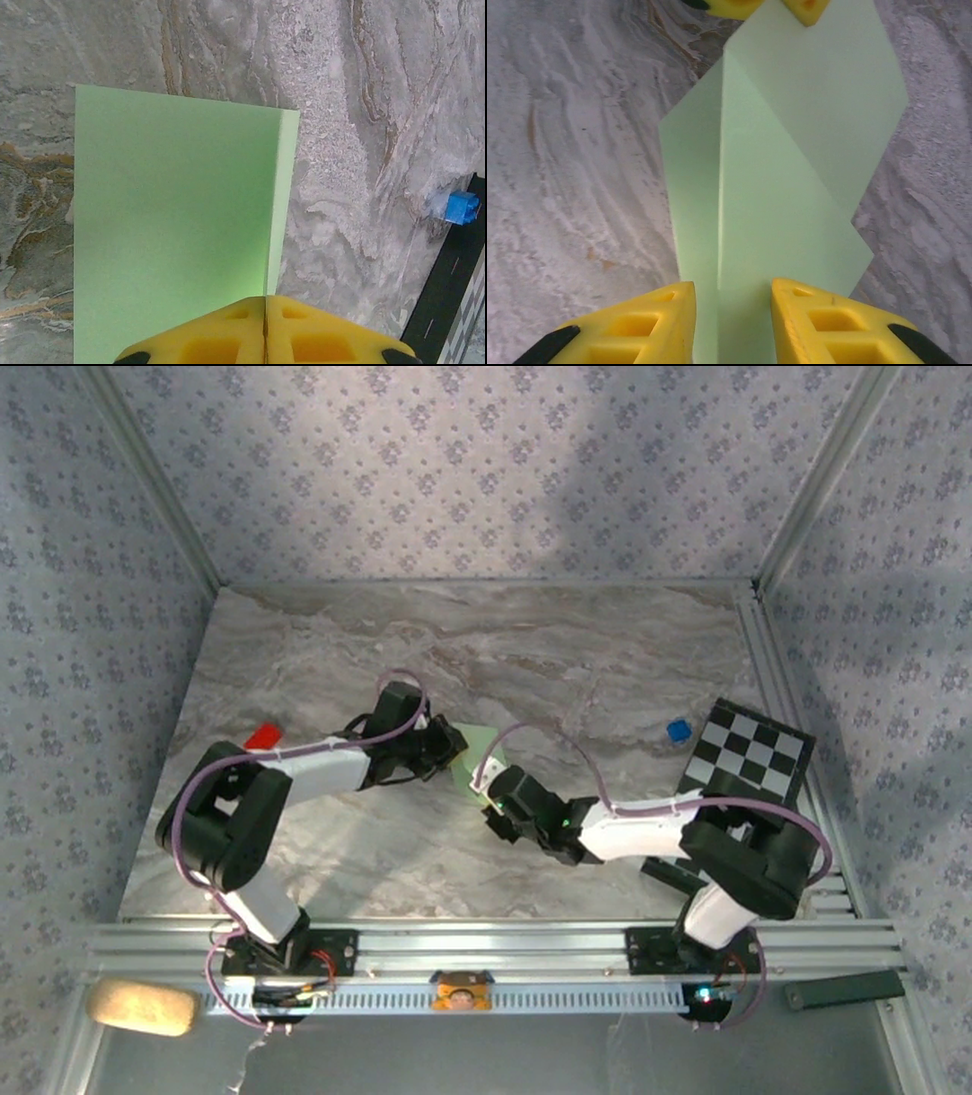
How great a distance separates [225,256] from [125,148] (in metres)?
0.038

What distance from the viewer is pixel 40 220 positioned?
0.096m

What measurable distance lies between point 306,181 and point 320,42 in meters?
0.067

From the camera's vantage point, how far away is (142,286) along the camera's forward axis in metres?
0.102

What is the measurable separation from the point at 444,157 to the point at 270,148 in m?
0.323

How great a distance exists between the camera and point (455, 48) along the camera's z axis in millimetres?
295

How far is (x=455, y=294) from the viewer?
37.6cm

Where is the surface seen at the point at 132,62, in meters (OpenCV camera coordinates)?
(-0.032, -0.035, 0.103)

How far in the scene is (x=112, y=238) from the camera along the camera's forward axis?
0.100 metres

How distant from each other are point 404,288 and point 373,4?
0.900ft

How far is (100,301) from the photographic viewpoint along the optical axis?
106mm

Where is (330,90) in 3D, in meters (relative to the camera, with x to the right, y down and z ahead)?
(0.044, -0.046, 0.176)

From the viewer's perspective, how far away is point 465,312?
0.405m

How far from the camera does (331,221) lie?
0.207m

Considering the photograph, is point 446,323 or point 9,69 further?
point 446,323

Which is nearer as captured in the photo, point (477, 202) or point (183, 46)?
point (183, 46)

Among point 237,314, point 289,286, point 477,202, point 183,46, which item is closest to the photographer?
point 237,314

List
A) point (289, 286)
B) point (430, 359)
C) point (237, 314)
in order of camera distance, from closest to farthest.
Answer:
point (237, 314) < point (289, 286) < point (430, 359)

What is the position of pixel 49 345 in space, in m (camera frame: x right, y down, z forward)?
(-0.057, 0.048, 0.105)

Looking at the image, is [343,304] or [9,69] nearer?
[9,69]

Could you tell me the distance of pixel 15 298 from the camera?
96mm

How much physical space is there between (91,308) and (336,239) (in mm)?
151
